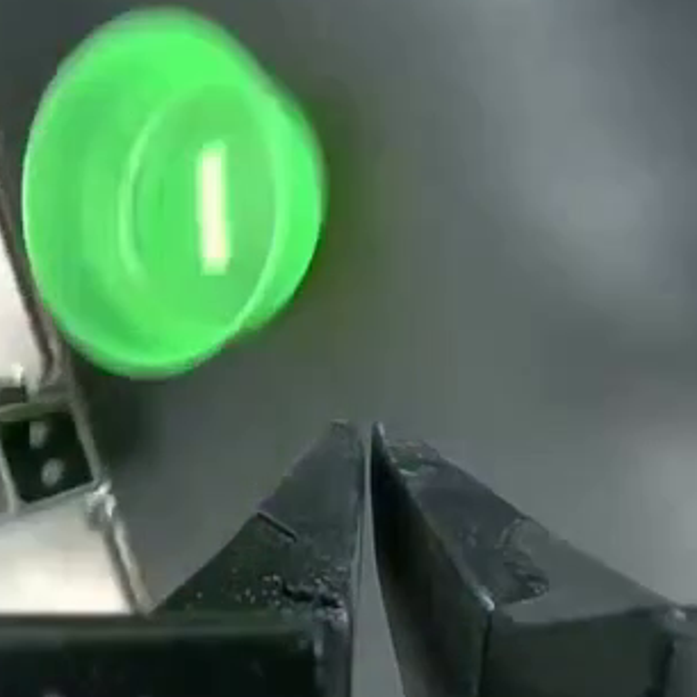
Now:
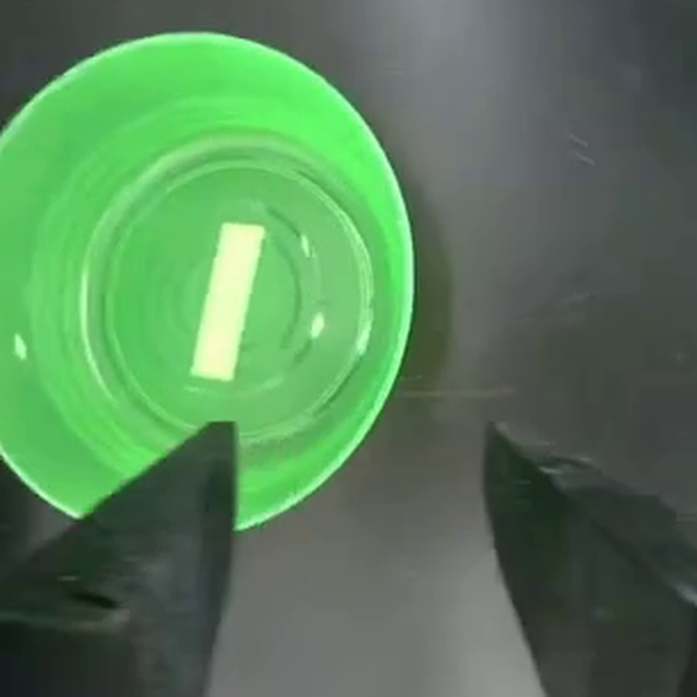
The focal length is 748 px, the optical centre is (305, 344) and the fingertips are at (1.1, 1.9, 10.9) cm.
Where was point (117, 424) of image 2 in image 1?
[163, 314]
